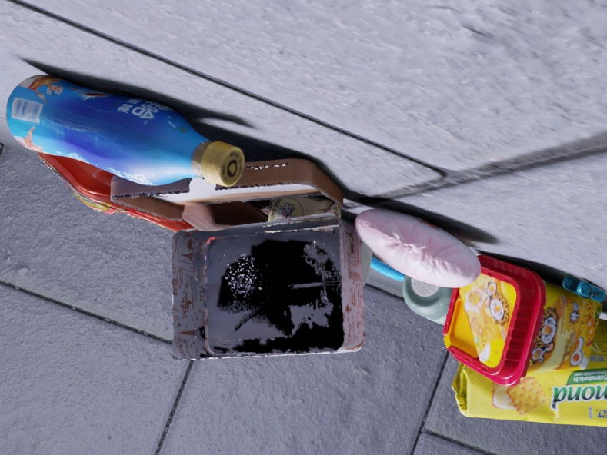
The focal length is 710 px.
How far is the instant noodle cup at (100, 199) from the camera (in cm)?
80.9
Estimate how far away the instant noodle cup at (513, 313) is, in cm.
72.4
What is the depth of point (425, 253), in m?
0.637
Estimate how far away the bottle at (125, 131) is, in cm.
55.4
